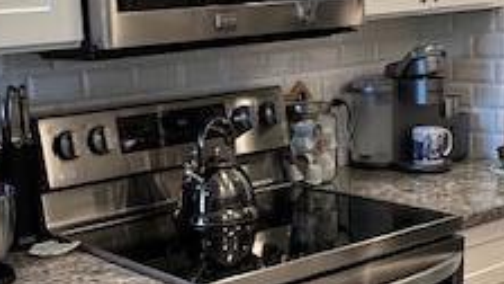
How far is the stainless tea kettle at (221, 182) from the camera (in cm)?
195.3
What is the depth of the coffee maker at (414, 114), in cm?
252.9
